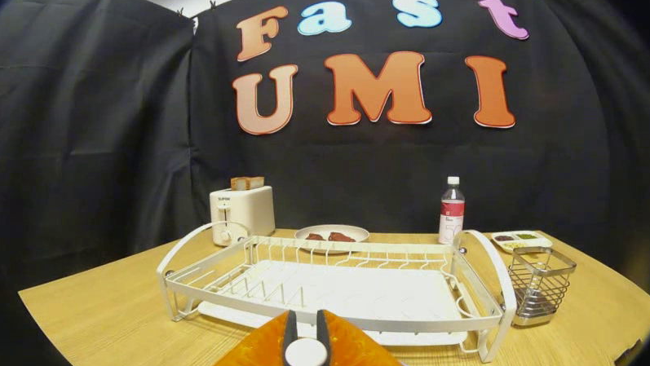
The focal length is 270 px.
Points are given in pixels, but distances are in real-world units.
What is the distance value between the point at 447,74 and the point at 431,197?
0.48 meters

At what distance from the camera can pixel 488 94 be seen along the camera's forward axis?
72.8 centimetres

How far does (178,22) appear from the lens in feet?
3.43

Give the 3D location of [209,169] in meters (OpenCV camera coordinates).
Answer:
(-0.510, -0.078, 1.107)

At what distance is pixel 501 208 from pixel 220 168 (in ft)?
3.58

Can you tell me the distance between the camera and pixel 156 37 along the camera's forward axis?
0.94 meters

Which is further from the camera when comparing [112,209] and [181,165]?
[181,165]

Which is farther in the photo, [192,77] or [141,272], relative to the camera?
[192,77]

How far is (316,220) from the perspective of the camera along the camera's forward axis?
0.94 metres

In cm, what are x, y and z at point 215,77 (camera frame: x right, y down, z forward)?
(-49.2, -57.3, 108.2)

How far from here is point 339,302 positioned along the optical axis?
34.8 centimetres

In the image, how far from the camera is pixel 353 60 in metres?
0.87

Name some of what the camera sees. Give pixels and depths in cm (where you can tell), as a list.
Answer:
- white dish rack (338, 290): 38.2 cm
- table (118, 322): 23.6 cm
- white spoon (307, 354)
- wire basket (540, 284)

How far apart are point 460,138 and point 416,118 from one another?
0.528ft

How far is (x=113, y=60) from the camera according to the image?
0.76 m

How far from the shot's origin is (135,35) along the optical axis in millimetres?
832

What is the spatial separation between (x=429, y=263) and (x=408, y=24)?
36.48 inches

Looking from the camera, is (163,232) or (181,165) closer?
(163,232)
